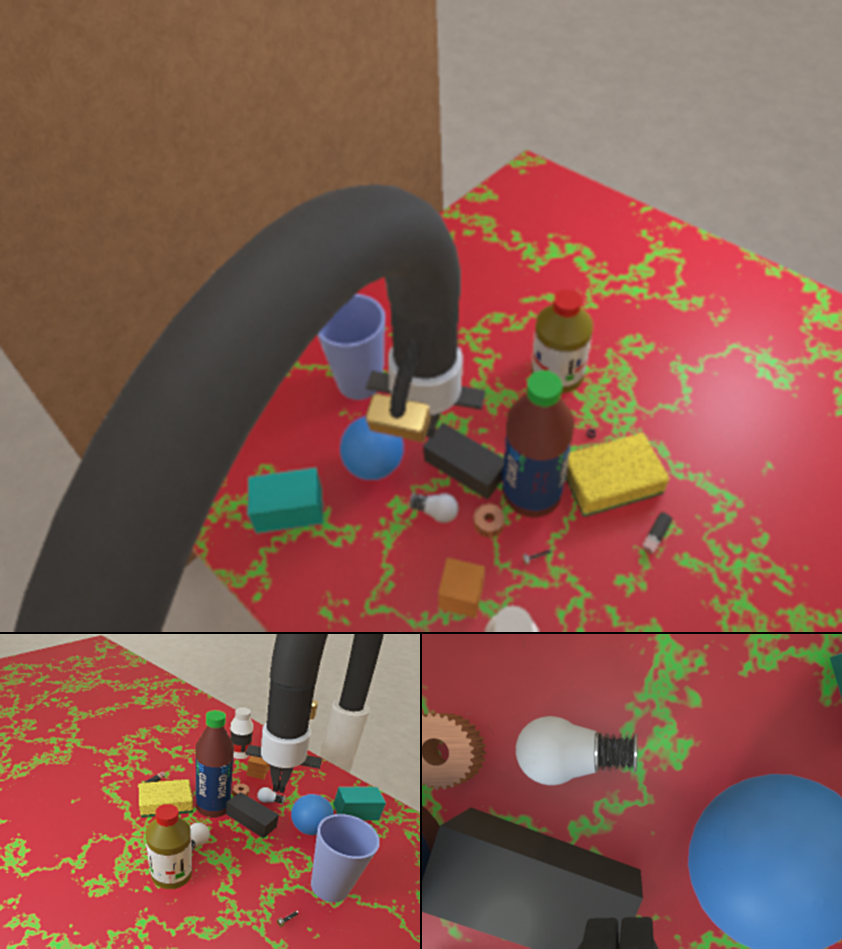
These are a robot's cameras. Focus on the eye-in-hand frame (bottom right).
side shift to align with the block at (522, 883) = left by 1.6 in
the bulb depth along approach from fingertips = 2.0 in
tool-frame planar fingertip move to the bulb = left by 0.8 in, up by 1.9 in
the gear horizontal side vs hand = left
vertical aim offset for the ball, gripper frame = up by 0.7 in
